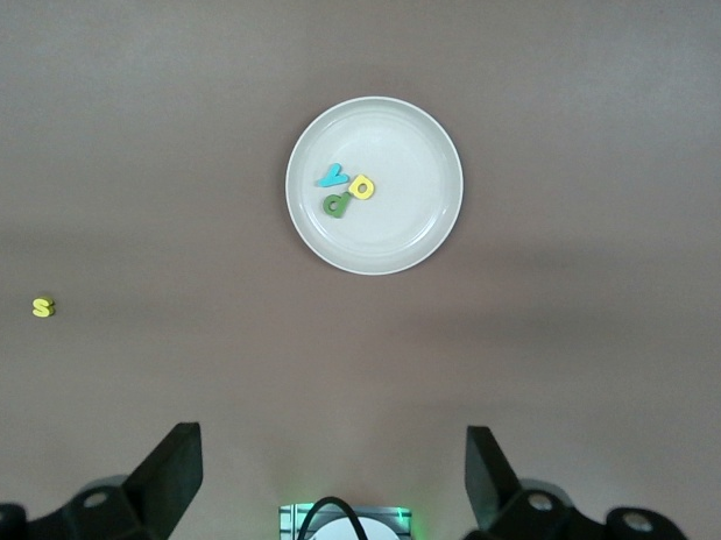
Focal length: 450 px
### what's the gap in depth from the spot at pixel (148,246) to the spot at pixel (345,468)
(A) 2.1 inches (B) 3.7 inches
B

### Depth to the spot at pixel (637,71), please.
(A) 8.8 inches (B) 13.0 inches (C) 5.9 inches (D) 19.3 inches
D

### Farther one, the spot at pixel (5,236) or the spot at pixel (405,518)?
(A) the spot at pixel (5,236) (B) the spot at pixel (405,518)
B

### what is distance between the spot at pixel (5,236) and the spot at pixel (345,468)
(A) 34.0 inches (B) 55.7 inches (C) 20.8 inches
C

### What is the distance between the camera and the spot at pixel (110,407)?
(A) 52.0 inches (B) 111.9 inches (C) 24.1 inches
C

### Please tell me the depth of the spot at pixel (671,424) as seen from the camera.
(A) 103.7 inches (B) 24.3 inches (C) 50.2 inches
B

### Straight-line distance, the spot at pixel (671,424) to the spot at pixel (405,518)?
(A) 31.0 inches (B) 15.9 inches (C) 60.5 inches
B

